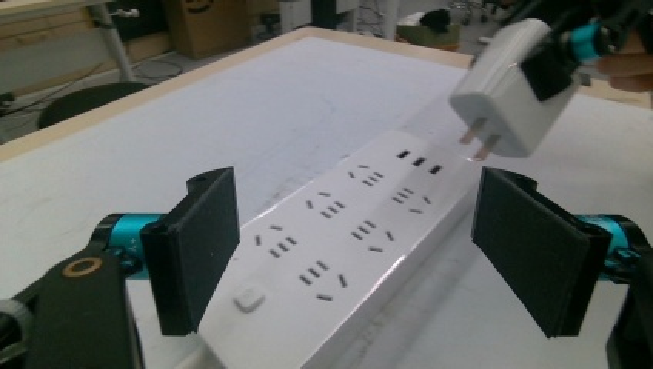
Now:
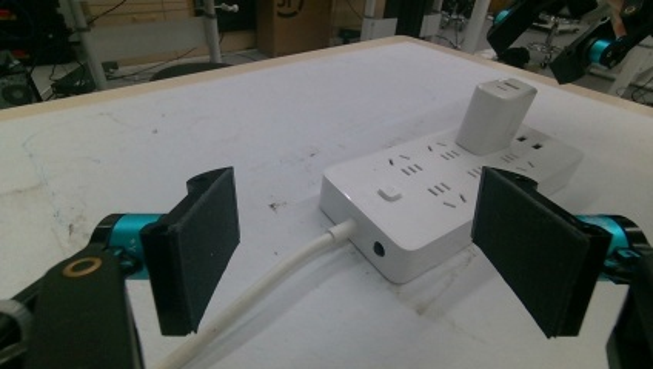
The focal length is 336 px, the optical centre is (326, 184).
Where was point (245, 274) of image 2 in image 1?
out of view
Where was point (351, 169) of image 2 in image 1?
hidden
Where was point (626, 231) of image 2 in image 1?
on the gripper
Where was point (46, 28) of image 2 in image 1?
out of view
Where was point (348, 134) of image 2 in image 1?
hidden
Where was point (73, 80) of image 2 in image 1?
out of view
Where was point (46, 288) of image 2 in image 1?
on the gripper
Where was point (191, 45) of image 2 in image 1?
[94, 62]
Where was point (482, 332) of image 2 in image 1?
out of view
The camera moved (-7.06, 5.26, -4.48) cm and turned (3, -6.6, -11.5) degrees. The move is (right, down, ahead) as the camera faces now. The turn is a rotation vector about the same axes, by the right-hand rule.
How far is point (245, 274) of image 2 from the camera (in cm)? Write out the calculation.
In image 1: out of view, so can't triangulate
Depth ≈ 19.2 cm
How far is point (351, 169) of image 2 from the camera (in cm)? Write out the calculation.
In image 1: hidden, so can't triangulate
Depth ≈ 23.2 cm
